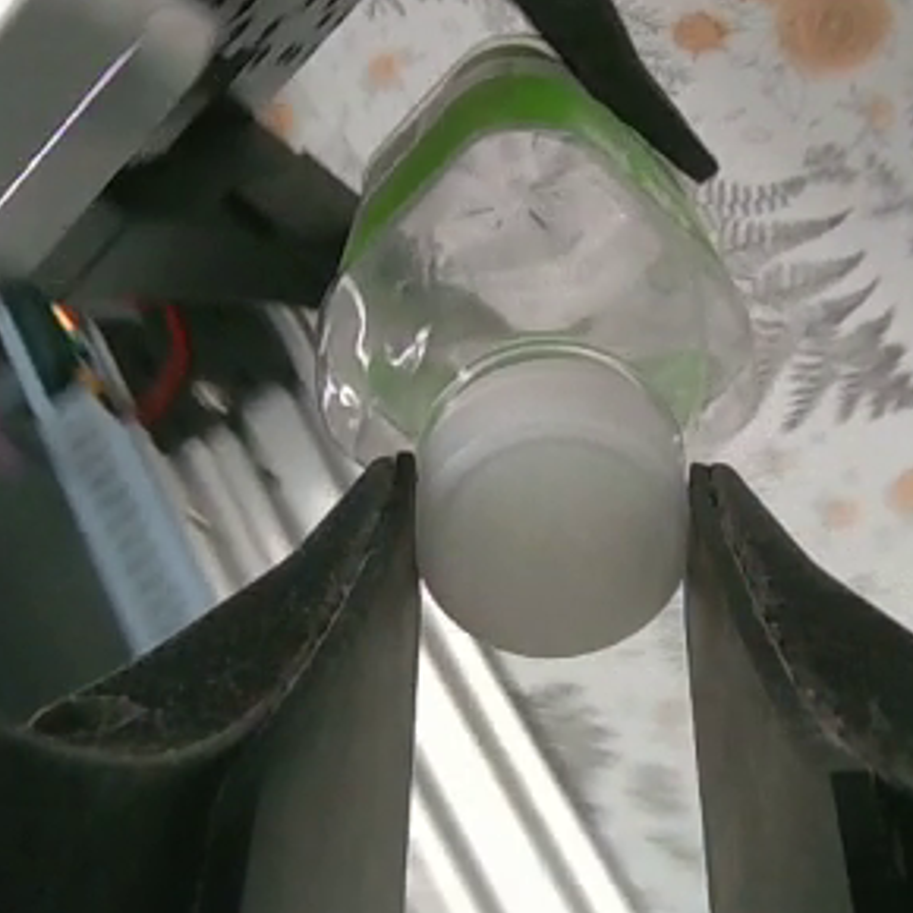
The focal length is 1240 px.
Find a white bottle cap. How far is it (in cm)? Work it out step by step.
Position in the image: (549, 521)
Opposite edges: (552, 351), (552, 656)
Span in the image = 656 - 351 = 305 px
Physical span ≈ 3.6 cm
Distance from the camera = focal length × physical span / span in the image = 1240 × 3.6 / 305 = 14.6 cm
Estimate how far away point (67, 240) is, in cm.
19.1
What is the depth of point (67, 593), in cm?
54.0
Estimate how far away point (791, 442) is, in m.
0.467
